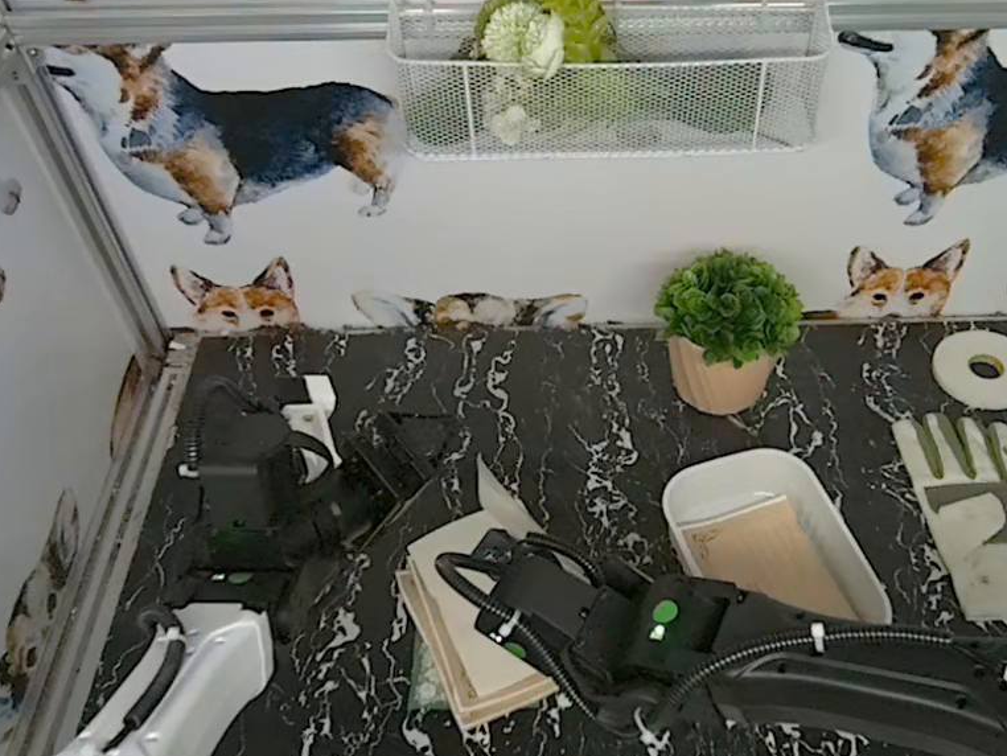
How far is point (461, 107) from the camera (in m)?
0.884
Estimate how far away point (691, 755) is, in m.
0.895
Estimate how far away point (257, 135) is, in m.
1.055
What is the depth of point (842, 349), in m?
1.232
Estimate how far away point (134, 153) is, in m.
1.069
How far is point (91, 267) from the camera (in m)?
1.137
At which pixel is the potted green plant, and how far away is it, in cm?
(728, 317), 101.3 cm
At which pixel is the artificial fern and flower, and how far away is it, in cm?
(560, 16), 82.9 cm
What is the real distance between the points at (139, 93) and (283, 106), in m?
0.144
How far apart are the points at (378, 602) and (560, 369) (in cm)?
36.7
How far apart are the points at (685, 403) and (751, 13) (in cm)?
43.0
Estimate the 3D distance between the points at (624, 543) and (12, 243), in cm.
67.1
